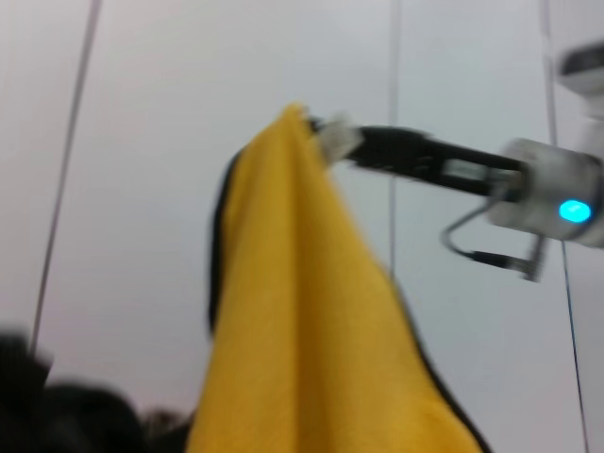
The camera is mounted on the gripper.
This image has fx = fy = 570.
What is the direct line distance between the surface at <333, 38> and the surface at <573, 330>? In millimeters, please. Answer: 546 mm
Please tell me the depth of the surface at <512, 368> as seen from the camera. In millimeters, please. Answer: 761 mm
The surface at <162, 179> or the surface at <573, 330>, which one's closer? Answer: The surface at <162, 179>
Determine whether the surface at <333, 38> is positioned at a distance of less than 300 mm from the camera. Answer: No
